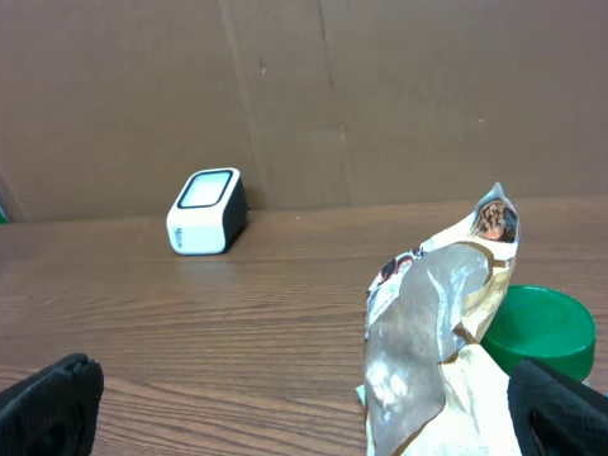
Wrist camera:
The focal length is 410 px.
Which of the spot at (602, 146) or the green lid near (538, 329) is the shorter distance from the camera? the green lid near (538, 329)
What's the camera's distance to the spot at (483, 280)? approx. 0.204 m
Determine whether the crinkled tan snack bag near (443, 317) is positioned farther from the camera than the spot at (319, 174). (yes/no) no
